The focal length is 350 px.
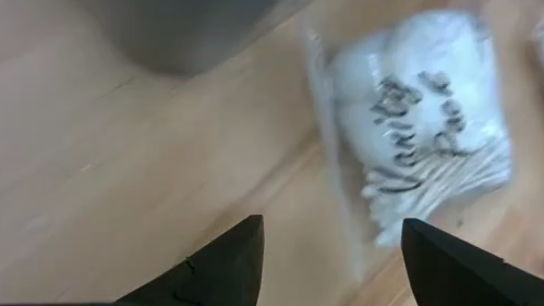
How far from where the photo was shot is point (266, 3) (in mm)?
135

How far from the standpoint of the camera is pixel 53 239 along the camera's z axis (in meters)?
0.107

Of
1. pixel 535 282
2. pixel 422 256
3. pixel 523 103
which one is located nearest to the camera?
pixel 535 282

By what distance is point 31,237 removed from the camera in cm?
10.5

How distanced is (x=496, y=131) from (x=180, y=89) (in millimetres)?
131

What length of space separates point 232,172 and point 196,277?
60 mm

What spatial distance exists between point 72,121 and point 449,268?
0.111 meters

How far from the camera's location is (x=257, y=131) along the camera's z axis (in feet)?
0.427

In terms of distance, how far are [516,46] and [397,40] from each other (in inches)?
3.97

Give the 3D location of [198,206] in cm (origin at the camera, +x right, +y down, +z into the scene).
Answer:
(-2.4, 1.8, 12.1)

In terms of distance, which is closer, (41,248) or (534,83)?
(41,248)

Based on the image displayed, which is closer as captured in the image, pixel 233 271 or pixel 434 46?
pixel 233 271

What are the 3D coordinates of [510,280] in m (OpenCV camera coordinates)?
(0.045, 0.024, 0.062)

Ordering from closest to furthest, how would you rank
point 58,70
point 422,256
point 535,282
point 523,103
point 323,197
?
1. point 535,282
2. point 422,256
3. point 58,70
4. point 323,197
5. point 523,103

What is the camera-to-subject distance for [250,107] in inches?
5.11

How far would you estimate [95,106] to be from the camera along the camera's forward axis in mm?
113

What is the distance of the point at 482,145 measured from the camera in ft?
0.468

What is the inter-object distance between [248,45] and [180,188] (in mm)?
57

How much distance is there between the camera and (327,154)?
139 mm

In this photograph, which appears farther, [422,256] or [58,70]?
[58,70]

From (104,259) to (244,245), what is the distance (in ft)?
0.174

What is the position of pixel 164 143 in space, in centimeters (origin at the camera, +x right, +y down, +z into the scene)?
(-3.5, -0.3, 11.9)

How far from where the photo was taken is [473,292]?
6.5cm
